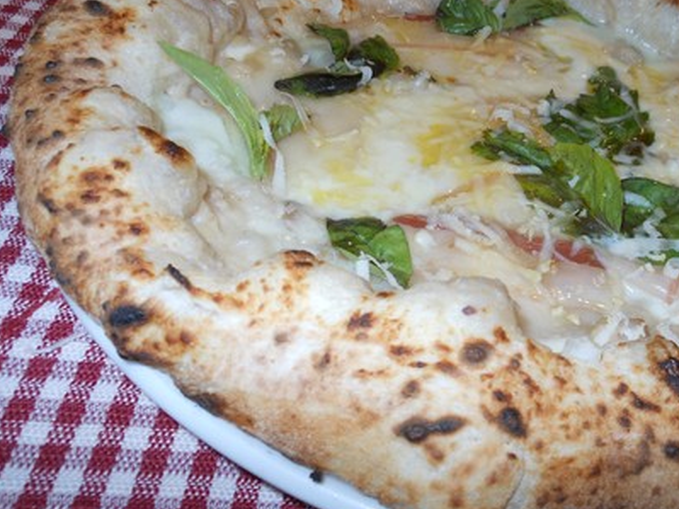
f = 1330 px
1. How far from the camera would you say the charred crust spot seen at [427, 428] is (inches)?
The camera is 13 in from the charred crust spot seen at [427, 428].
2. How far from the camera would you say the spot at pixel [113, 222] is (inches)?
The camera is 14 in from the spot at pixel [113, 222].
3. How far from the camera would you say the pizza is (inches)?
The camera is 16 in from the pizza.
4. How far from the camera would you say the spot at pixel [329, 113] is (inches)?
The camera is 17 in from the spot at pixel [329, 113].
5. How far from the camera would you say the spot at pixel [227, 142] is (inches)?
The camera is 16 in from the spot at pixel [227, 142].
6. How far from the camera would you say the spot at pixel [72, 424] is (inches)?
The camera is 14 in from the spot at pixel [72, 424].
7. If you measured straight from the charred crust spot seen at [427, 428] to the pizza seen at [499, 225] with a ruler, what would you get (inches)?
roughly 4 in
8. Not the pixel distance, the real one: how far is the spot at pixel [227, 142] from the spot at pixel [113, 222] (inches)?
It comes to 2 in.
